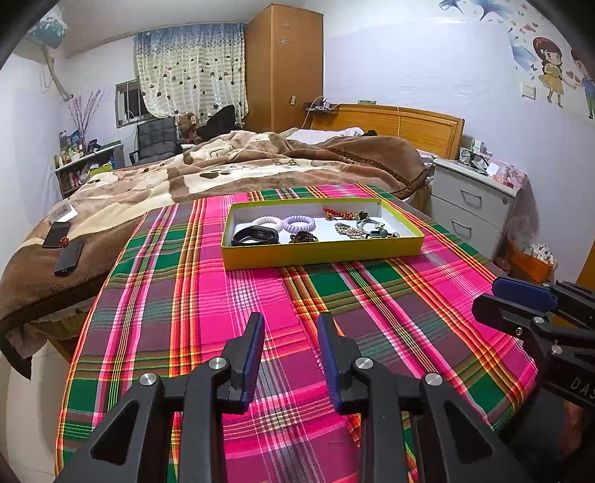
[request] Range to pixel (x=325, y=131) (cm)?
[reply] It's about 170.6 centimetres away.
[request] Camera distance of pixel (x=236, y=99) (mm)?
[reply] 2306 millimetres, roughly.
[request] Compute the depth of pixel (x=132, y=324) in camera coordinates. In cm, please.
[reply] Around 19.1 centimetres.
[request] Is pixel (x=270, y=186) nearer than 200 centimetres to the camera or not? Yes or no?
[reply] Yes.
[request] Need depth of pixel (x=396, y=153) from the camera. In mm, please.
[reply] 944 millimetres from the camera.
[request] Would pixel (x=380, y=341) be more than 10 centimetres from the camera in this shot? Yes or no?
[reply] Yes.
